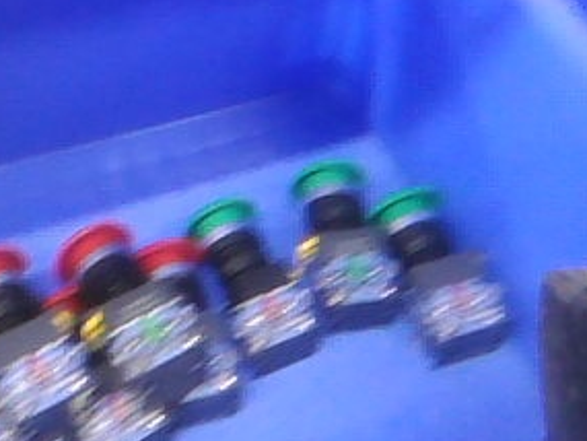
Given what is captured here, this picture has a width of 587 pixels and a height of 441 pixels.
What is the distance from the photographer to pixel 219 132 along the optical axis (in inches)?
21.32

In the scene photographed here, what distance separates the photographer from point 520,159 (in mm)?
429

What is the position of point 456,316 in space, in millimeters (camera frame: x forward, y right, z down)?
(458, 70, 41)

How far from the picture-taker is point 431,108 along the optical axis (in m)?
0.484

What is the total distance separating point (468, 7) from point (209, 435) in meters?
0.213

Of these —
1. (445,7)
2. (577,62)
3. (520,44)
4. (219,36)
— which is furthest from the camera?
(219,36)

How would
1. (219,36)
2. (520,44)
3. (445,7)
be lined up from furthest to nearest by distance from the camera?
(219,36)
(445,7)
(520,44)

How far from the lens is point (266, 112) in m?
0.554

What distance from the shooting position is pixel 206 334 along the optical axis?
0.440m

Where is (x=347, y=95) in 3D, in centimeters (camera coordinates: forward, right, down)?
(55.8, 3.0, -6.9)

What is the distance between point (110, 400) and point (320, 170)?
153 mm

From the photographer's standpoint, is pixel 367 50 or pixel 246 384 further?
pixel 367 50

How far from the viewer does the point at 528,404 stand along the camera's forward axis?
1.528 feet

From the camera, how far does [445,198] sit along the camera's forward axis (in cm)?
49.9

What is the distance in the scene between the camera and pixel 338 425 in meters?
0.451

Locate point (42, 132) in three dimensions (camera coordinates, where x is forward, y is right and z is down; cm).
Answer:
(50.3, -12.7, -4.4)

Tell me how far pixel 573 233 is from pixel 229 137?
199 mm

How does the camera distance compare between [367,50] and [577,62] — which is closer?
[577,62]

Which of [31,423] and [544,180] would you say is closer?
[31,423]

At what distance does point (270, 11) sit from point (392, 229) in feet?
0.412

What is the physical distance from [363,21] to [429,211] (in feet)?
0.346

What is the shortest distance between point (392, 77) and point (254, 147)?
0.272ft

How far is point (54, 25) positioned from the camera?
45.0 cm
